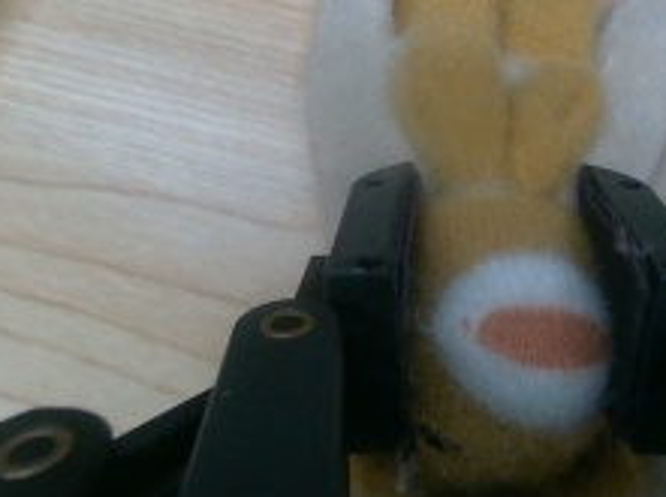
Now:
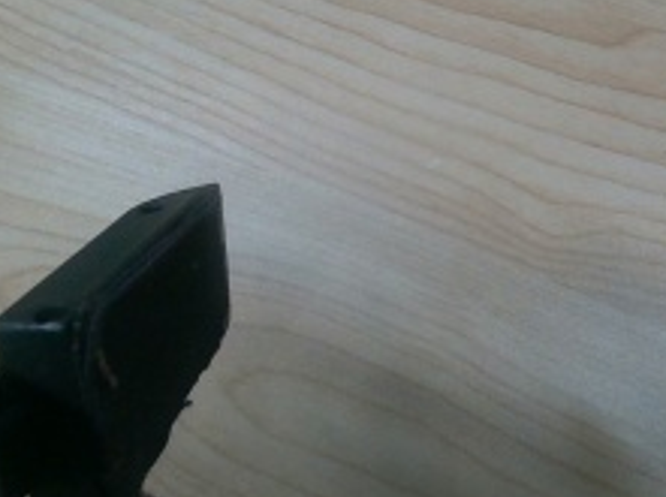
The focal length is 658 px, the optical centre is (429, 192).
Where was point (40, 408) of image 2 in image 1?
on the gripper
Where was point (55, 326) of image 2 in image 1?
on the gripper
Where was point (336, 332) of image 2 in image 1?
out of view
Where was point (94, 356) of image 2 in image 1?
on the gripper
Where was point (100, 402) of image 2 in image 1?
on the gripper
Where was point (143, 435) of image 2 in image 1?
on the gripper
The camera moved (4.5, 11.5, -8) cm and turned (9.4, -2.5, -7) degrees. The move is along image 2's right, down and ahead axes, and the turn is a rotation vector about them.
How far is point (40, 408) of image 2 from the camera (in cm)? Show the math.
Match in image 1: it moves with the camera, so can't triangulate
Estimated depth ≈ 6.3 cm
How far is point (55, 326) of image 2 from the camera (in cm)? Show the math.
Match in image 1: it moves with the camera, so can't triangulate
Estimated depth ≈ 6.0 cm
